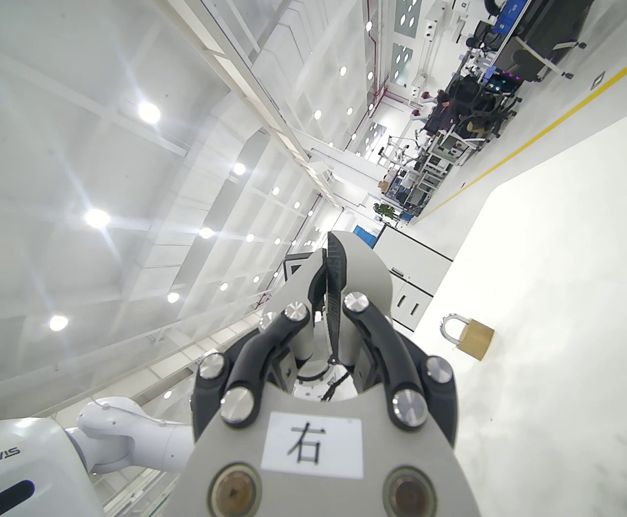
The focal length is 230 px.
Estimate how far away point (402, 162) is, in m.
5.463
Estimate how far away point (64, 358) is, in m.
2.832
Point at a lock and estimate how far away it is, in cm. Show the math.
Position in the image: (470, 337)
Edge pixels: (457, 348), (472, 319)
Span in the image = √((472 − 457)² + (348 − 319)²) = 33 px
Real span ≈ 4.3 cm
Depth = focal length × real span ÷ span in the image = 230 × 4.3 ÷ 33 = 30.0 cm
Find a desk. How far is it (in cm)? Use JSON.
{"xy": [540, 236], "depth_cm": 29.0}
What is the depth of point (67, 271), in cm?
250.5
